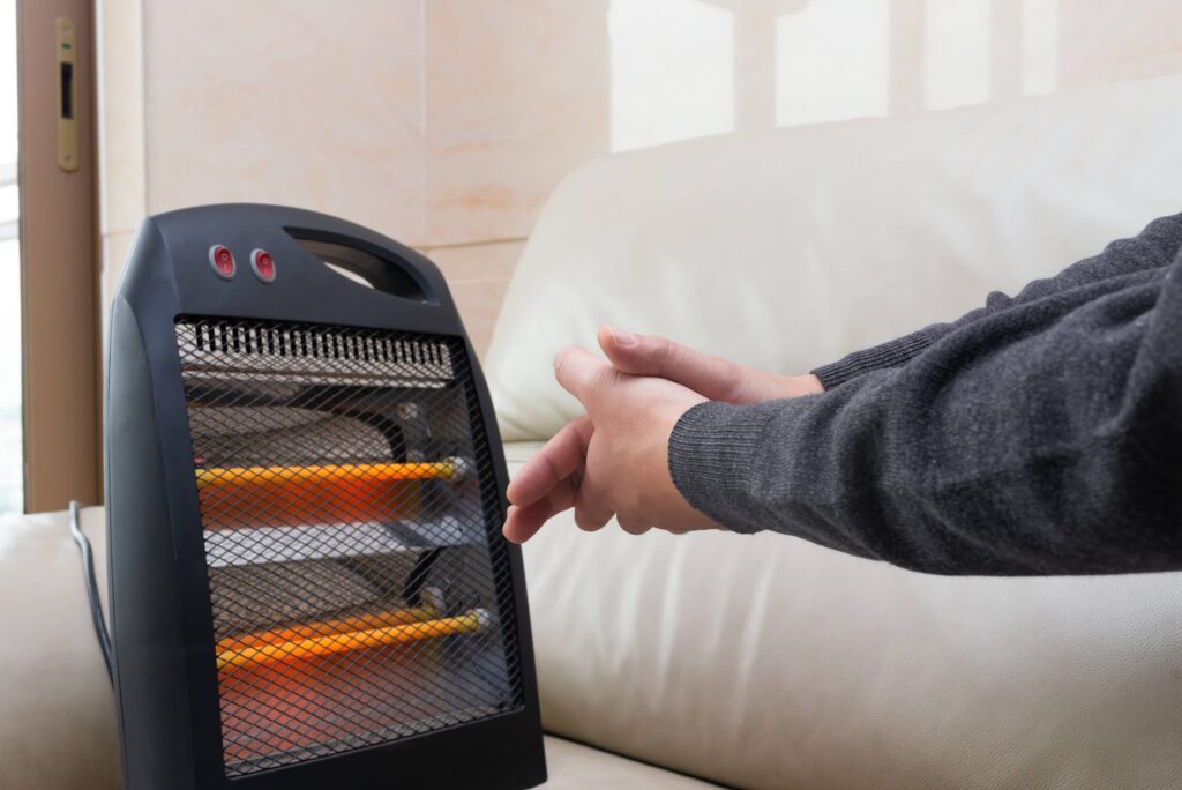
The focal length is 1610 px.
Query: Is the metal mesh grille located at [343, 538] out past 100 in from the camera? Write 1 for yes and 0 for no.
Result: 0
Query: Any idea how far the black electrical cord located at [91, 587] is from the metal mesh grille located at [343, 538] (inches)? Leave out the unit.
Result: 9.5
Query: how far away is the surface at [285, 267] from the camera in this shot
[inches] Leave out the unit.
Result: 42.8
Query: Less than 90 in between the lens and the orange heating coil located at [345, 640]? Write 1 for yes and 0 for no.
Result: 1
Query: At what distance from the camera does the glowing heating element located at [318, 491] appear (inches)? Leave out the unit.
Result: 42.9
Query: Estimate the camera's range to the black electrical cord located at [91, 587]. [inches] Leave out the unit.
Result: 47.4
